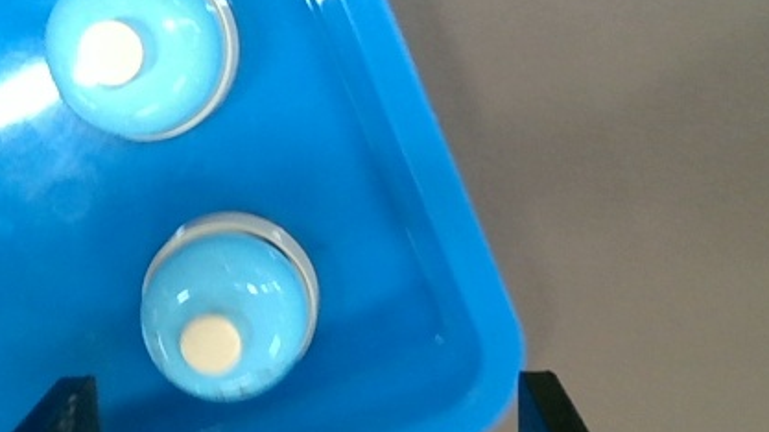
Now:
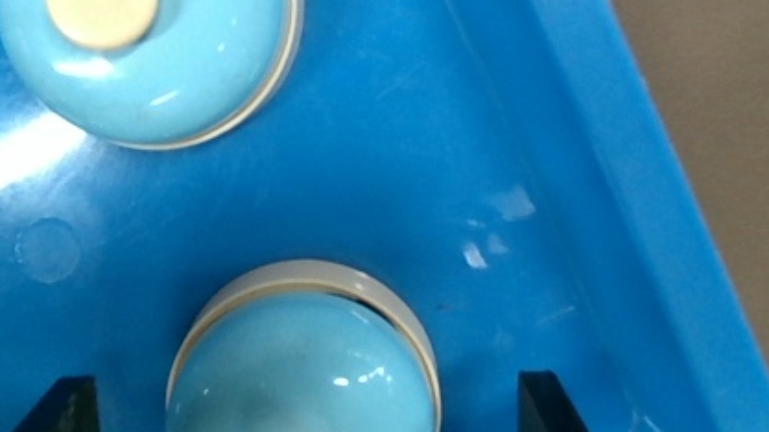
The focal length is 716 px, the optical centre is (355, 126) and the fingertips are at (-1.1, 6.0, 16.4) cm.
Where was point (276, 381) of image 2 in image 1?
[208, 284]
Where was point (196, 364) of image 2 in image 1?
[160, 272]
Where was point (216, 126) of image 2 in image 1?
[179, 126]
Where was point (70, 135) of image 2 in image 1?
[86, 125]
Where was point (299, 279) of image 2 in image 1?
[227, 224]
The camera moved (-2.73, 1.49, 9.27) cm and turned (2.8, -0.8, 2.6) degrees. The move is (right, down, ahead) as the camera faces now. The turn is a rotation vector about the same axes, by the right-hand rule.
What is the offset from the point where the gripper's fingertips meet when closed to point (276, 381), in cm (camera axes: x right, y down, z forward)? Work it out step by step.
In image 1: (208, 284)
Lens distortion: small
Without the rotation = (208, 284) rotated by (-2.8, 0.8, -2.6) degrees = (225, 327)
Parallax in y = 327 - 381 = -54 px
Pixels from centre = 327 - 126 = 201 px
Depth = (focal length · move down - pixels from centre · move ahead) / parallax = (716 · 1.49 - 201 · 9.27) / (-54) = (1066.84 - 1863.27) / (-54) = -796.43 / (-54) = 14.7 cm
Right of the camera = (x - centre x) · depth / focal length = (276 - 355) · 14.7 / 716 = -1.6 cm
Down from the camera = (y - centre y) · depth / focal length = (381 - 126) · 14.7 / 716 = 5.2 cm
From the fingertips = (right, down, depth) - fingertips = (-1.6, 5.2, 14.7) - (-1.1, 6.0, 16.4) = (-0.5, -0.8, -1.7) cm
Between the fingers? yes
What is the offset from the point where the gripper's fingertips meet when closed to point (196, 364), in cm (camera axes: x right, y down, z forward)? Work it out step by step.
In image 1: (160, 272)
Lens distortion: small
Without the rotation = (160, 272) rotated by (-2.8, 0.8, -2.6) degrees = (176, 317)
Parallax in y = 317 - 364 = -47 px
Pixels from centre = 317 - 126 = 191 px
Depth = (focal length · move down - pixels from centre · move ahead) / parallax = (716 · 1.49 - 191 · 9.27) / (-47) = (1066.84 - 1770.57) / (-47) = -703.73 / (-47) = 15.0 cm
Right of the camera = (x - centre x) · depth / focal length = (196 - 355) · 15.0 / 716 = -3.3 cm
Down from the camera = (y - centre y) · depth / focal length = (364 - 126) · 15.0 / 716 = 5.0 cm
From the fingertips = (right, down, depth) - fingertips = (-3.3, 5.0, 15.0) - (-1.1, 6.0, 16.4) = (-2.2, -1.0, -1.4) cm
Between the fingers? maybe
